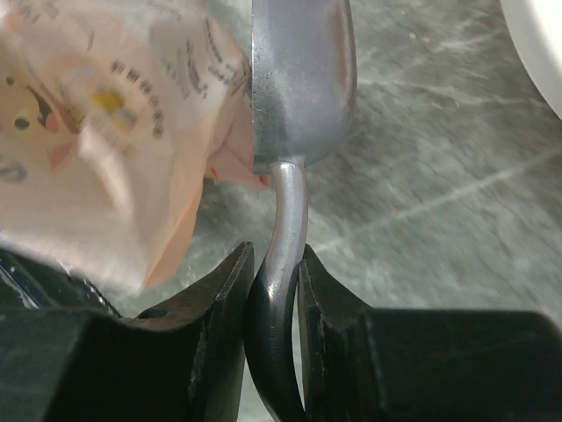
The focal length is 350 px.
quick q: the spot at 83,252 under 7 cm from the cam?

Nope.

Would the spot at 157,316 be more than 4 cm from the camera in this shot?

Yep.

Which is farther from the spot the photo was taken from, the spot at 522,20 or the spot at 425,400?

The spot at 522,20.

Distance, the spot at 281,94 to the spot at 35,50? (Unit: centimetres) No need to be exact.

9 cm.

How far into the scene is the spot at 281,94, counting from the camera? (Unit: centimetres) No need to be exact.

12 cm.

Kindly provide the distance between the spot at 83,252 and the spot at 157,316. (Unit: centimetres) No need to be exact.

7 cm.

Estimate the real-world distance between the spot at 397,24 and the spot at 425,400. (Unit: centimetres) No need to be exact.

29 cm.

